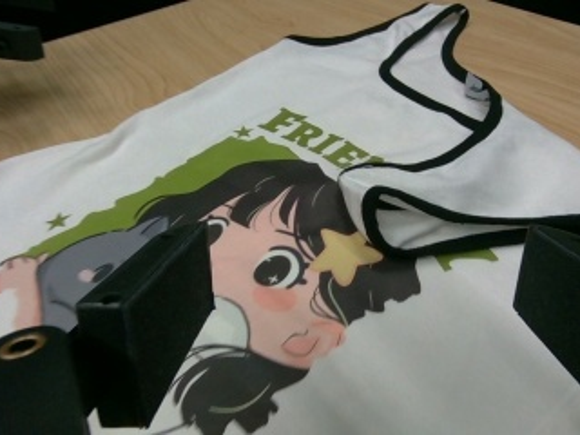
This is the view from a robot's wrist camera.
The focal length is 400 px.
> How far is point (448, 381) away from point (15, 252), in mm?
227 millimetres
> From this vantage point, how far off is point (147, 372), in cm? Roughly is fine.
7 centimetres
